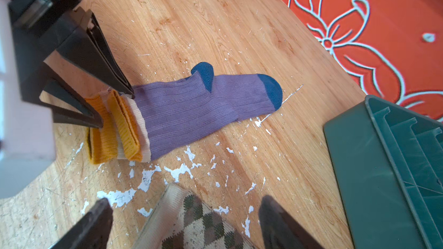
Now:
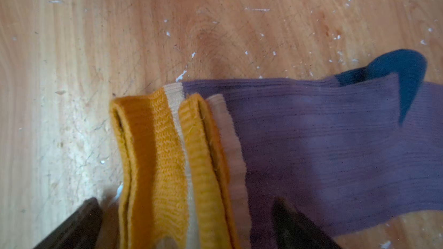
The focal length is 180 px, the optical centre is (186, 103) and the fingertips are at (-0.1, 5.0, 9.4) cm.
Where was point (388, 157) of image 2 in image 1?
[208, 105]
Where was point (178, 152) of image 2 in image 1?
[110, 118]
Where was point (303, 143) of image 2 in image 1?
[170, 106]
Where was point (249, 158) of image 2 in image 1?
[146, 116]
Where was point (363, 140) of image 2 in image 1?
[196, 101]
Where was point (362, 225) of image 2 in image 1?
[203, 136]
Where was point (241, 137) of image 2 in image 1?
[141, 108]
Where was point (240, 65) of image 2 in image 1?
[138, 80]
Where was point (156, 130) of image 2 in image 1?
[99, 110]
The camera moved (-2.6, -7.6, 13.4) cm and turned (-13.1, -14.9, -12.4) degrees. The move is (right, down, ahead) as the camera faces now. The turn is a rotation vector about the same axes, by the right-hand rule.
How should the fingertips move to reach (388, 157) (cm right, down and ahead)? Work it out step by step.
In image 1: (208, 105)
Lens distortion: small
Corrected for the turn = (208, 105) rotated by (13.1, 14.9, 12.4) degrees = (263, 73)
Disparity in x = 263 - 388 = -125 px
Pixels from centre = 263 - 186 = 77 px
Depth = (focal length * move right - pixels from centre * move ahead) / disparity = (180 * (-2.6) - 77 * 13.4) / (-125) = (-468 - 1031.8) / (-125) = -1499.8 / (-125) = 12.0 cm
Right of the camera ≈ 13.5 cm
Down from the camera ≈ 3.4 cm
Offset = (right, down, depth) - fingertips = (13.5, 3.4, 12.0) - (-0.1, 5.0, 9.4) = (13.6, -1.6, 2.6) cm
If I closed now, would that point be between the fingertips? no
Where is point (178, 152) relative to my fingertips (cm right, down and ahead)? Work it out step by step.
In image 1: (110, 118)
Lens distortion: small
Corrected for the turn = (110, 118) rotated by (13.1, 14.9, 12.4) degrees = (163, 66)
Disparity in y = 66 - 152 = -86 px
Pixels from centre = 66 - 103 = -37 px
Depth = (focal length * move down - pixels from centre * move ahead) / disparity = (180 * (-7.6) - (-37) * 13.4) / (-86) = (-1368 - (-495.8)) / (-86) = -872.2 / (-86) = 10.1 cm
Right of the camera ≈ -0.5 cm
Down from the camera ≈ 2.6 cm
Offset = (right, down, depth) - fingertips = (-0.5, 2.6, 10.1) - (-0.1, 5.0, 9.4) = (-0.4, -2.4, 0.7) cm
If I closed now, would that point be between the fingertips? no
